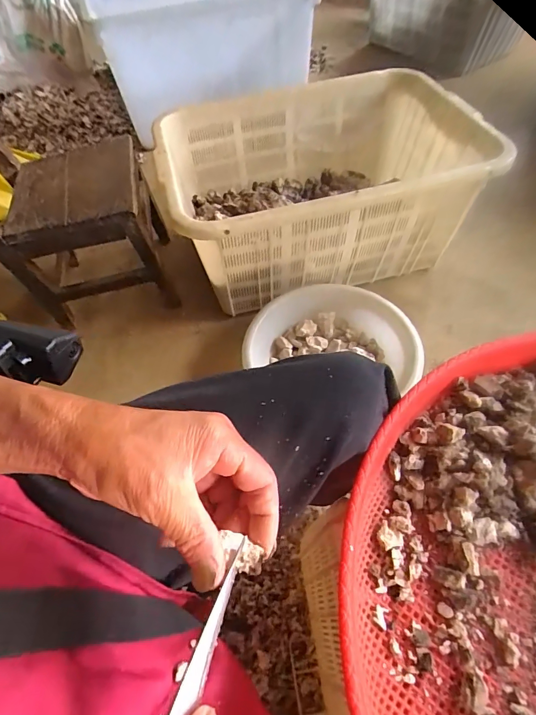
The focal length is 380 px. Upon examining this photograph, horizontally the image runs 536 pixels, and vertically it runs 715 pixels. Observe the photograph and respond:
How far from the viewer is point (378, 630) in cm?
29.8

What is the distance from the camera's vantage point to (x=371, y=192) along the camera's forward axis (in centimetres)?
63.4

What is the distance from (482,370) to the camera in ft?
1.297

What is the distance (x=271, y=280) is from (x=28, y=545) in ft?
2.016

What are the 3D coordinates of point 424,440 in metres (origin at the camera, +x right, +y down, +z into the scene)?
(0.149, 0.079, 0.359)

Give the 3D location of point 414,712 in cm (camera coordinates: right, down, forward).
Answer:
(10.6, 25.8, 27.4)

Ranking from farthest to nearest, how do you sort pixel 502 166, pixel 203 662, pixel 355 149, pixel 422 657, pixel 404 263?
pixel 355 149
pixel 404 263
pixel 502 166
pixel 422 657
pixel 203 662

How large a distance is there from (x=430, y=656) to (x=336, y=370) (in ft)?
0.753

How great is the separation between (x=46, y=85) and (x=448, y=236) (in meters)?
1.417

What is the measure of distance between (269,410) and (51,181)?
735mm

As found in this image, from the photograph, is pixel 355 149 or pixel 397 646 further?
pixel 355 149

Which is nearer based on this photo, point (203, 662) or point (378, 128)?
point (203, 662)

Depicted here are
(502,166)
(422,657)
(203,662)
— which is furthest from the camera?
(502,166)

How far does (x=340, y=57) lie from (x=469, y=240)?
3.947ft

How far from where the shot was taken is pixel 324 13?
183.9 cm

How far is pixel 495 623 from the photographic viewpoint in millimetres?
301

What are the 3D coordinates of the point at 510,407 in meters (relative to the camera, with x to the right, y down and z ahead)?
(0.234, 0.049, 0.366)

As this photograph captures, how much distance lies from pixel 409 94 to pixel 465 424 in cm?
80.3

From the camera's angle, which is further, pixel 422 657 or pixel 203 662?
pixel 422 657

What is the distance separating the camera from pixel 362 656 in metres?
0.282

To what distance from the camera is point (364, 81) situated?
2.877 feet

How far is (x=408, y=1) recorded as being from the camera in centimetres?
146.3

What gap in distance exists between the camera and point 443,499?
0.346 m
